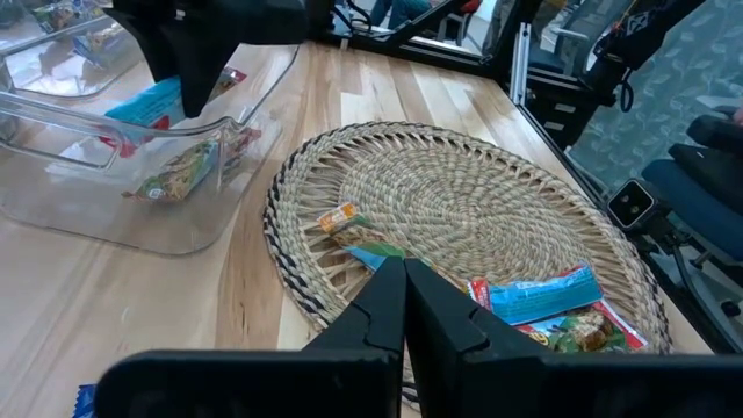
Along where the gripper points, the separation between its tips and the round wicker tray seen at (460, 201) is 272 mm.
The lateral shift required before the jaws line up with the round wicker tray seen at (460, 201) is 77 mm to the right.
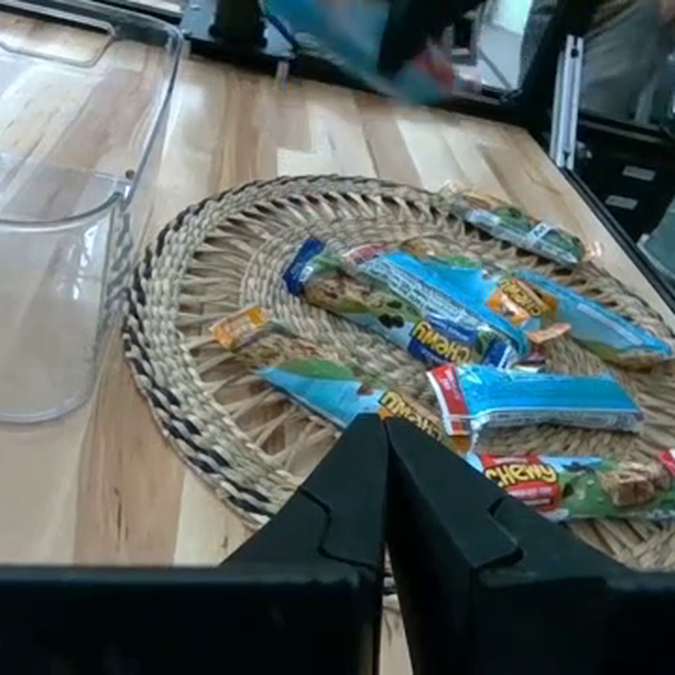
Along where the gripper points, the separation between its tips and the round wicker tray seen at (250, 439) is 129 mm.
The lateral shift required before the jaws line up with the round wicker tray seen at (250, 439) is 47 mm to the left.
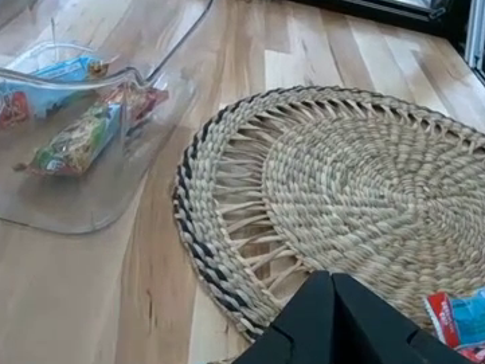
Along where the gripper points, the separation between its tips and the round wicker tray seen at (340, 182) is 247 mm.
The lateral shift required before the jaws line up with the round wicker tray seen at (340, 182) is 24 mm to the right.
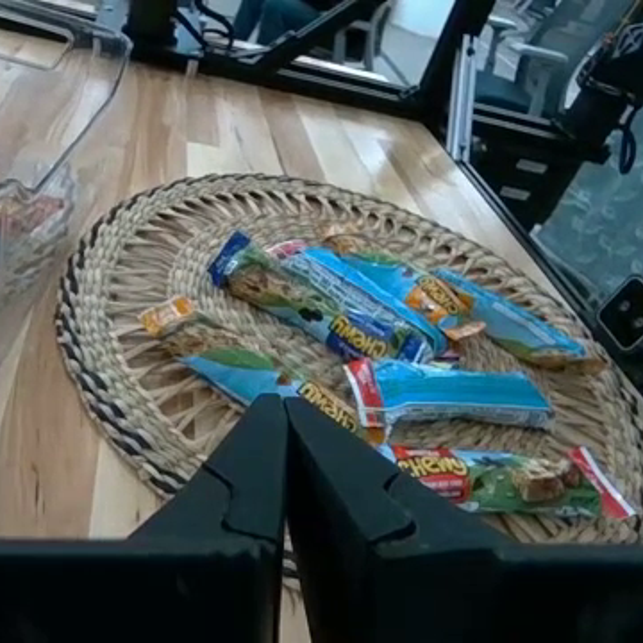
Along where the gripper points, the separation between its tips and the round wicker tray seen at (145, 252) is 244 mm.
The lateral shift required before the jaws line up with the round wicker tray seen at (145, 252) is 67 mm to the left.
